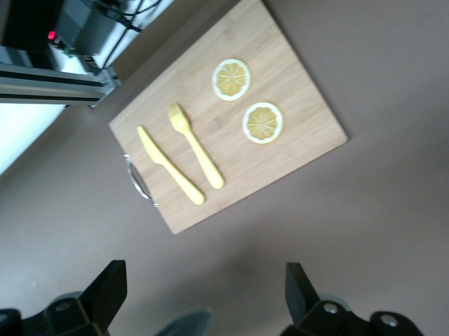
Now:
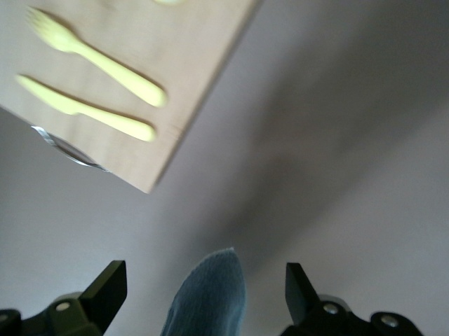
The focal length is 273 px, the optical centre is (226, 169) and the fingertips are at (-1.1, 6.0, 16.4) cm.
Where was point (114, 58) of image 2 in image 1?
[205, 149]
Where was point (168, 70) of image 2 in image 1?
[233, 172]
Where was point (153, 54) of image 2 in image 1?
[229, 160]
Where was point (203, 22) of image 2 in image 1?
[269, 161]
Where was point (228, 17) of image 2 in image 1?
[283, 167]
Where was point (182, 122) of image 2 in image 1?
[225, 205]
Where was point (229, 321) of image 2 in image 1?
out of view
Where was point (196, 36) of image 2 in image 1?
[260, 165]
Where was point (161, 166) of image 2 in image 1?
[194, 223]
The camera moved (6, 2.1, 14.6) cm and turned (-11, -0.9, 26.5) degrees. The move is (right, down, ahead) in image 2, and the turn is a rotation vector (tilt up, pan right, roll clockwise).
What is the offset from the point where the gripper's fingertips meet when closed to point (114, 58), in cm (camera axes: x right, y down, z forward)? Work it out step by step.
Match in image 1: (205, 149)
Lens distortion: small
With the camera's turn undone = (205, 149) rotated by (11, 0.9, -26.5) degrees = (190, 108)
Disparity in x = 190 - 114 = 76 px
Pixels from centre = 190 - 226 = -36 px
Depth = (focal length * move right - pixels from centre * move ahead) / disparity = (273 * 6 - (-36) * 14.6) / 76 = (1638 - (-525.6)) / 76 = 2163.6 / 76 = 28.5 cm
Right of the camera: about -11.9 cm
Down from the camera: about -11.8 cm
From the fingertips = (right, down, depth) - fingertips = (-11.9, -11.8, 28.5) - (-1.1, 6.0, 16.4) = (-10.8, -17.8, 12.1) cm
Is that point where the fingertips would close? no
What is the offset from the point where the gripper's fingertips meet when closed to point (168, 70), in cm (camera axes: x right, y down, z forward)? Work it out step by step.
Match in image 1: (233, 172)
Lens distortion: small
With the camera's turn undone = (233, 172) rotated by (11, 0.9, -26.5) degrees = (226, 116)
Disparity in x = 226 - 168 = 58 px
Pixels from centre = 226 - 226 = 0 px
Depth = (focal length * move right - pixels from centre * move ahead) / disparity = (273 * 6 - 0 * 14.6) / 58 = (1638 - 0) / 58 = 1638 / 58 = 28.2 cm
Right of the camera: about -6.1 cm
Down from the camera: about -10.4 cm
From the fingertips = (right, down, depth) - fingertips = (-6.1, -10.4, 28.2) - (-1.1, 6.0, 16.4) = (-5.0, -16.4, 11.8) cm
Is that point where the fingertips would close? no
